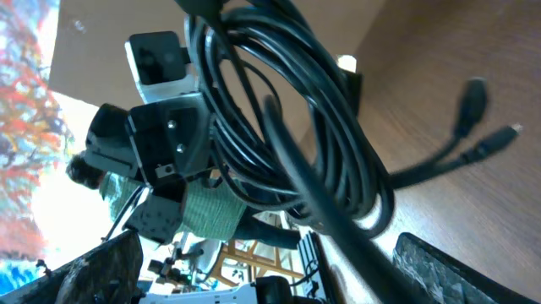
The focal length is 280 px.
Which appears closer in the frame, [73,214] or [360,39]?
[360,39]

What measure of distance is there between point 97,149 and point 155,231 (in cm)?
11.7

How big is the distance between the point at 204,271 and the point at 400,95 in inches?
66.72

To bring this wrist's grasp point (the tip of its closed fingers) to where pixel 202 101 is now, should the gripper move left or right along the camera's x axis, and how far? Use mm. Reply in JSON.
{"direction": "left", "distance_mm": 44}

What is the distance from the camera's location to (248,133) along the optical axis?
172 mm

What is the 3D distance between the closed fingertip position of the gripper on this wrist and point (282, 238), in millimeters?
1752

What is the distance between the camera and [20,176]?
2.594 metres

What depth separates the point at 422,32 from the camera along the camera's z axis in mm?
581

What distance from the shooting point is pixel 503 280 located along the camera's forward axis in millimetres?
311

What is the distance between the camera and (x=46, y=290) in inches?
2.37

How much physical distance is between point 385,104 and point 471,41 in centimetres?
18.9

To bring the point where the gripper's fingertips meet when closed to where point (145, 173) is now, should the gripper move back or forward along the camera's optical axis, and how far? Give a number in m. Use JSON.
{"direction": "forward", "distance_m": 0.136}

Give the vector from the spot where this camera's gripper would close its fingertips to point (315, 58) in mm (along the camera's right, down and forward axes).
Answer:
(22, -77, 30)

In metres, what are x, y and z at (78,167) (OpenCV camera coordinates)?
(-0.906, 0.080, 1.298)

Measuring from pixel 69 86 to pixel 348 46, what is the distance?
821 millimetres

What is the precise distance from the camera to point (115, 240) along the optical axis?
0.087m

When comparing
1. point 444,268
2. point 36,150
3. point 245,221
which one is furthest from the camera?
point 36,150

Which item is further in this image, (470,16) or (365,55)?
(365,55)

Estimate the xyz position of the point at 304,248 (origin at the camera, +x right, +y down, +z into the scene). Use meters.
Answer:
(0.090, 0.242, 0.676)

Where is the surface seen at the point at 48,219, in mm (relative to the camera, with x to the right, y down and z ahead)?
(-2289, 713, 2831)

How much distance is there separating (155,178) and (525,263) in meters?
0.396

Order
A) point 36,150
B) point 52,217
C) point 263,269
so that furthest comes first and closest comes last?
point 52,217 > point 36,150 > point 263,269

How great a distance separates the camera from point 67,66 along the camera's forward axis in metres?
0.759

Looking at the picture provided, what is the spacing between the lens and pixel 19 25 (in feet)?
6.668

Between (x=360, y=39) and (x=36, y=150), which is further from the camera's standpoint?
(x=36, y=150)

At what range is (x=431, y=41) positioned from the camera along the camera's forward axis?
545mm

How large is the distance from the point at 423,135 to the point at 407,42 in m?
0.252
